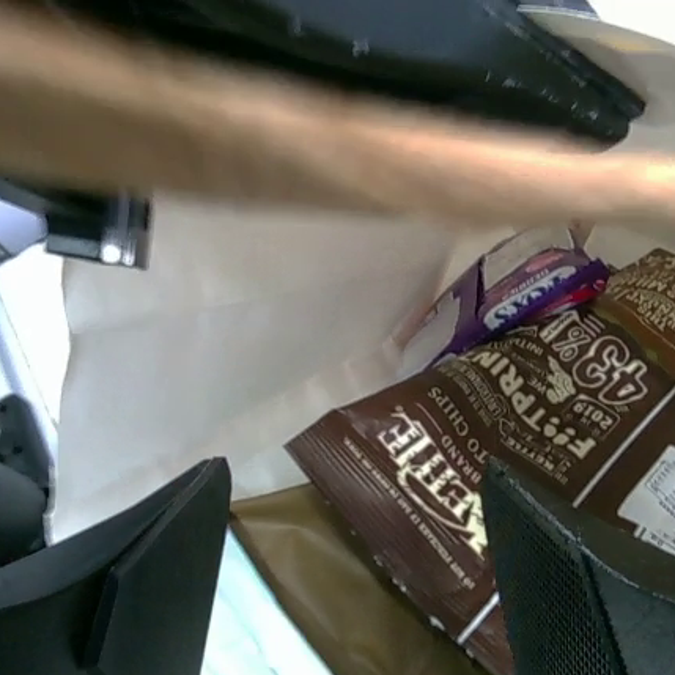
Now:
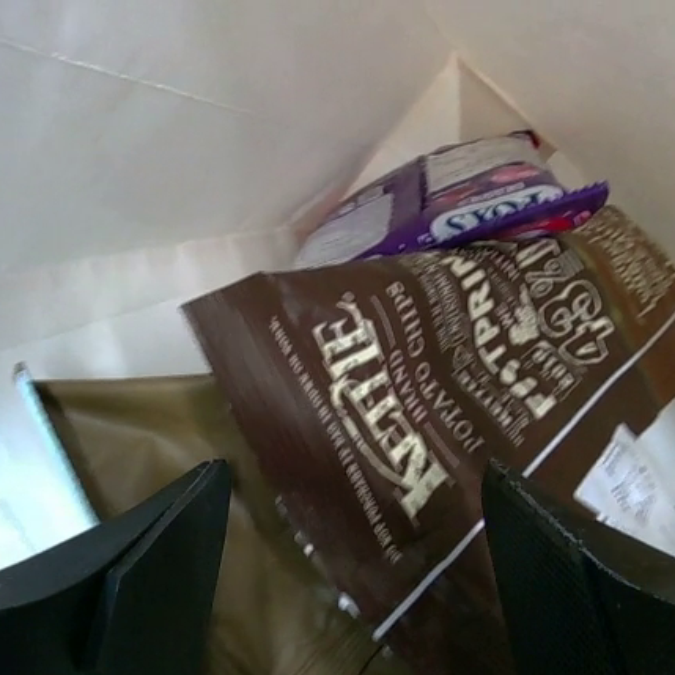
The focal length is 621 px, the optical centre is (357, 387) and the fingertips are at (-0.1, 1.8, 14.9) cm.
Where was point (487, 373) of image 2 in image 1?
[531, 433]
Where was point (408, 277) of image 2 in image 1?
[444, 380]
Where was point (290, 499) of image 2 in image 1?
[384, 556]
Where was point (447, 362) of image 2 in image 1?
[494, 433]
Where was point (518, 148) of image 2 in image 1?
[551, 235]
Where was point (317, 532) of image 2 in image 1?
[407, 576]
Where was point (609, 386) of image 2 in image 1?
[654, 415]
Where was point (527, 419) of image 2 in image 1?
[569, 461]
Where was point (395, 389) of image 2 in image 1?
[451, 463]
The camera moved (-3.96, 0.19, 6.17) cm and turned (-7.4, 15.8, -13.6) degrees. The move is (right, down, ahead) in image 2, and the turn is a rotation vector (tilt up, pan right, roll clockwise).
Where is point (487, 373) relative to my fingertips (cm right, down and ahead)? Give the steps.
Same point in image 1: (531, 433)
Lens distortion: small
Without the rotation = (531, 433) rotated by (7.4, -15.8, 13.6) degrees = (351, 371)
Parallax in x = 351 - 487 = -136 px
Pixels from centre = 351 - 357 = -6 px
Depth = (focal length · move right - pixels from centre · move ahead) / parallax = (621 · (-3.96) - (-6) · 6.17) / (-136) = (-2459.16 - (-37.02)) / (-136) = -2422.14 / (-136) = 17.8 cm
Right of the camera = (x - centre x) · depth / focal length = (487 - 357) · 17.8 / 621 = 3.7 cm
Down from the camera = (y - centre y) · depth / focal length = (373 - 387) · 17.8 / 621 = -0.4 cm
From the fingertips = (right, down, depth) - fingertips = (3.7, -0.4, 17.8) - (-0.1, 1.8, 14.9) = (3.8, -2.2, 2.9) cm
Between the fingers? no
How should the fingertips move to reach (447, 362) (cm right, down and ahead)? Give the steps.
Same point in image 1: (494, 433)
Lens distortion: small
Without the rotation = (494, 433) rotated by (7.4, -15.8, 13.6) degrees = (317, 363)
Parallax in x = 317 - 447 = -130 px
Pixels from centre = 317 - 357 = -40 px
Depth = (focal length · move right - pixels from centre · move ahead) / parallax = (621 · (-3.96) - (-40) · 6.17) / (-130) = (-2459.16 - (-246.8)) / (-130) = -2212.36 / (-130) = 17.0 cm
Right of the camera = (x - centre x) · depth / focal length = (447 - 357) · 17.0 / 621 = 2.5 cm
Down from the camera = (y - centre y) · depth / focal length = (362 - 387) · 17.0 / 621 = -0.7 cm
From the fingertips = (right, down, depth) - fingertips = (2.5, -0.7, 17.0) - (-0.1, 1.8, 14.9) = (2.6, -2.5, 2.1) cm
Between the fingers? no
